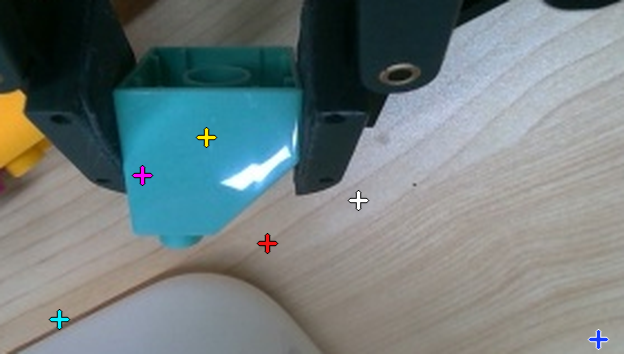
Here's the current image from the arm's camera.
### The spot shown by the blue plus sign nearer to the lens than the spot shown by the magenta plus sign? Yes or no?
No

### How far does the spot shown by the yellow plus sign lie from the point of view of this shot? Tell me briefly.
About 87 millimetres.

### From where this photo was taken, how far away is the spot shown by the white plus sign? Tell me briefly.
It's 154 millimetres away.

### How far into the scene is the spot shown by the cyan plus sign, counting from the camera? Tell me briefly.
That's 173 millimetres.

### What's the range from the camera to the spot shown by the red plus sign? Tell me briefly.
Estimated at 160 millimetres.

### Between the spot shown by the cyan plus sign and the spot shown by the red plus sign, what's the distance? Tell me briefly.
approx 87 millimetres

